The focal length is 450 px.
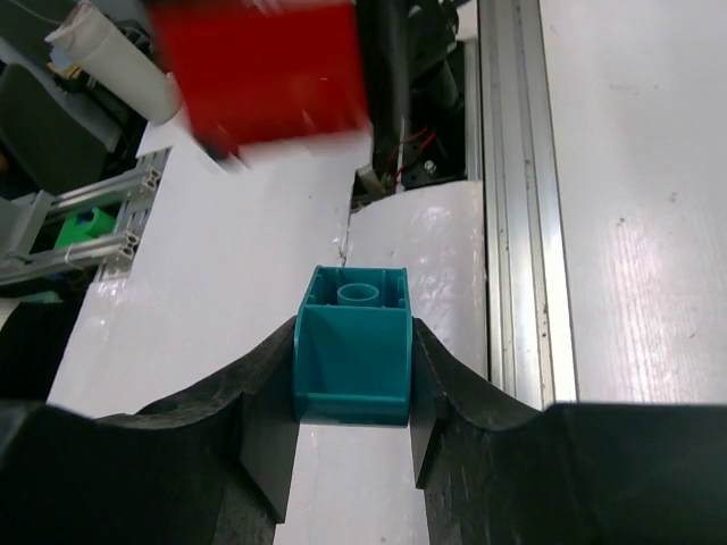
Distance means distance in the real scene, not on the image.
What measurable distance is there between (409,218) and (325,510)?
10.77 inches

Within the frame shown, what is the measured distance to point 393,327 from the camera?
0.125m

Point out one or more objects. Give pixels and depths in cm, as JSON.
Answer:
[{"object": "teal-blue lego", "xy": [352, 352], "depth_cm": 12.3}]

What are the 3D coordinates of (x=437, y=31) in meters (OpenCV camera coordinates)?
(0.055, -0.205, 0.382)

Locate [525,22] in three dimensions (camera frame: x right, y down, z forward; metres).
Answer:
(0.174, -0.283, 0.505)

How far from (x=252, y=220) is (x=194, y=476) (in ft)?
1.732

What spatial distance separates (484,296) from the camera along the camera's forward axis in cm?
38.4

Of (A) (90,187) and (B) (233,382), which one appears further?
(A) (90,187)

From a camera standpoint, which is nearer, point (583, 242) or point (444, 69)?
point (583, 242)

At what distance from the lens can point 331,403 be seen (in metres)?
0.117

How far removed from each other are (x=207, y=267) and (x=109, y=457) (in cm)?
55.2

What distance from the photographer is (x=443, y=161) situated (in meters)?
0.460

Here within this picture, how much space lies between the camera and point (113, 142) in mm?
2511

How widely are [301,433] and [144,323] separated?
0.960ft

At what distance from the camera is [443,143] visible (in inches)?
18.54

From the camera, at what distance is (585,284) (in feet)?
1.156

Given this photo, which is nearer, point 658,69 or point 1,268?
point 658,69

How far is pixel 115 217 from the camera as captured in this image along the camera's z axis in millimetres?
731
